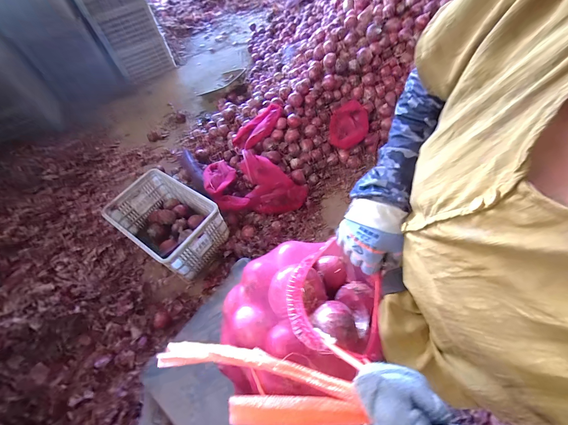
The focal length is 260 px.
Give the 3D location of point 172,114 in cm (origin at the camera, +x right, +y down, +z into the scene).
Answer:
(-100.8, -88.6, 235.3)

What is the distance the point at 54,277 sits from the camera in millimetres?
1369

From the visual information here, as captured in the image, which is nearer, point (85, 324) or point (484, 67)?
point (484, 67)

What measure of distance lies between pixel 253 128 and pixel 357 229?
1.385m

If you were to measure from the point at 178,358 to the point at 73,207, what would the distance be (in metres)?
2.050

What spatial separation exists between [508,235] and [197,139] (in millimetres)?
2024

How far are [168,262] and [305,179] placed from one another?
0.883 metres

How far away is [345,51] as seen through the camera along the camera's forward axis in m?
1.697

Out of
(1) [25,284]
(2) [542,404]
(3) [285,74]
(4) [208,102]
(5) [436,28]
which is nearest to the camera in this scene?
(2) [542,404]

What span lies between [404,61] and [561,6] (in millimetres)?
1842

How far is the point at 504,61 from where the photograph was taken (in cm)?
20.3

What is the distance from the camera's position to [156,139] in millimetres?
2168

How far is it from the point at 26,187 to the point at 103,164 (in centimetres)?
52.9

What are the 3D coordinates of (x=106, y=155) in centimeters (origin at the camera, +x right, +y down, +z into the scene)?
(-147.3, -47.2, 215.7)

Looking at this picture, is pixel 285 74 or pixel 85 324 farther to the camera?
pixel 285 74

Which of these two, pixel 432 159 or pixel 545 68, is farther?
pixel 432 159

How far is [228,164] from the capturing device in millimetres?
1719

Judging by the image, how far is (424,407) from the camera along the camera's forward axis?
0.521 ft

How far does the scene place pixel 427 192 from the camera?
0.265m

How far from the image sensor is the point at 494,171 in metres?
0.184

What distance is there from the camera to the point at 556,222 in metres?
0.147

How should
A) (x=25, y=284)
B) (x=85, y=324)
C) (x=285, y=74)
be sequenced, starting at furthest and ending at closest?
(x=285, y=74)
(x=25, y=284)
(x=85, y=324)

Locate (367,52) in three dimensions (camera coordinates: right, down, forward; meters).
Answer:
(0.532, -1.017, 1.649)
